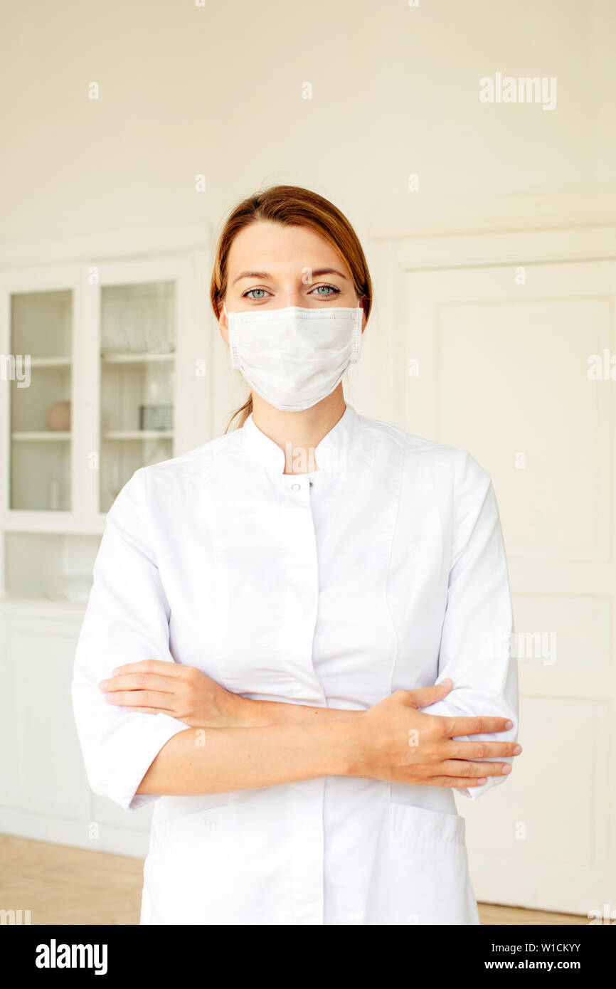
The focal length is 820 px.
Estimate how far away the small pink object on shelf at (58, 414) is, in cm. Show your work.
Edge pixels: (60, 400), (60, 432)
Physical span ≈ 13.0 cm
Span in pixels = 432 - 400 = 32 px
Depth = focal length × physical span / span in pixels = 820 × 13.0 / 32 = 333.1 cm
